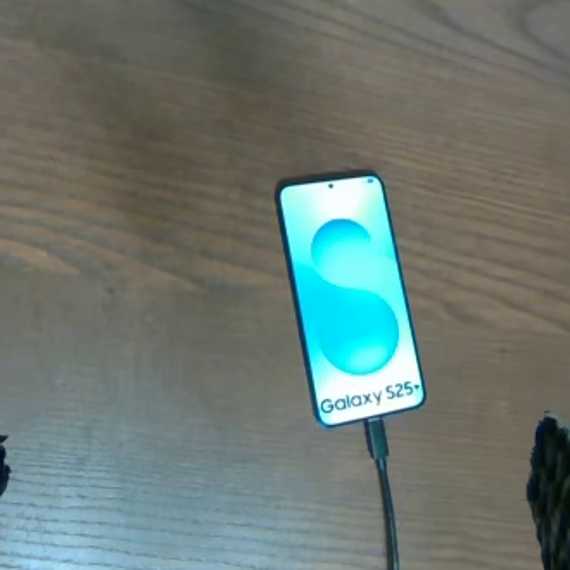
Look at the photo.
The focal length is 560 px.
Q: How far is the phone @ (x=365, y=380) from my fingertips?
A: 27.2 cm
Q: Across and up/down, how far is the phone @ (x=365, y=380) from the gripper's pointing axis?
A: right: 5.9 cm, then down: 15.4 cm
